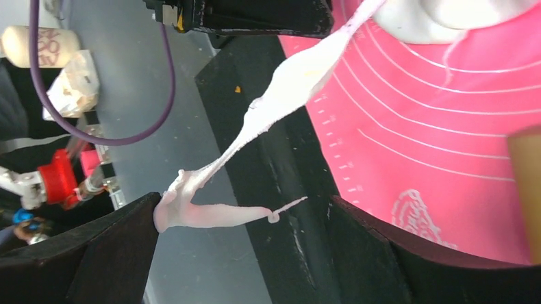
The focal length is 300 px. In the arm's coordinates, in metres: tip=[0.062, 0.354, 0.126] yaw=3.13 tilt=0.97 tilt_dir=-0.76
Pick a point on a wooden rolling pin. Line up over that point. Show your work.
Wooden rolling pin: at (523, 140)
Where the gripper would land: (356, 159)
Gap right in the image ≈ 0.094 m
Gap up in the image ≈ 0.033 m
Image right, in the arm's axes = (cos(yaw), sin(yaw)) = (cos(3.13), sin(3.13)) = (-1.000, 0.012)
Image up, in the arm's axes = (-sin(yaw), cos(yaw)) = (-0.012, -1.000)
Move = gap right * image right + gap up * image up = 0.094 * (-1.000, 0.012) + 0.033 * (-0.012, -1.000) = (-0.094, -0.032) m
New position = tip + move = (0.062, 0.354) + (-0.094, -0.032) = (-0.032, 0.322) m
Distance to move = sqrt((-0.094)^2 + (-0.032)^2) = 0.099 m
Lined up before the move (within 0.02 m)? 0.099 >= 0.02, so no
